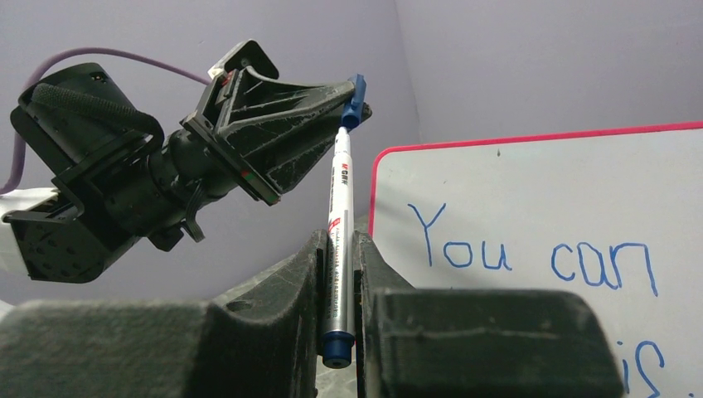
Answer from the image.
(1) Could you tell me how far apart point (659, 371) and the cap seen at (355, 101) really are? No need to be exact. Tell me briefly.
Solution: Roughly 0.31 meters.
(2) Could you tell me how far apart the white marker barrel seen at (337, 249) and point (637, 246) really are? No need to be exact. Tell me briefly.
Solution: Roughly 0.30 meters.
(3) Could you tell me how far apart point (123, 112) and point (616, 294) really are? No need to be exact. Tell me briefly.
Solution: Roughly 0.41 meters.
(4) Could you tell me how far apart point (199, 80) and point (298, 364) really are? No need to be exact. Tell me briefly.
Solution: Roughly 0.64 meters.
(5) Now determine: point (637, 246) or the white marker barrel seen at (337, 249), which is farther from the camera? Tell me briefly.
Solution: point (637, 246)
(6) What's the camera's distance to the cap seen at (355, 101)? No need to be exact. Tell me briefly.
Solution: That's 0.20 meters.
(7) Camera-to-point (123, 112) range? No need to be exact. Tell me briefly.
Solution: Its depth is about 0.24 meters.
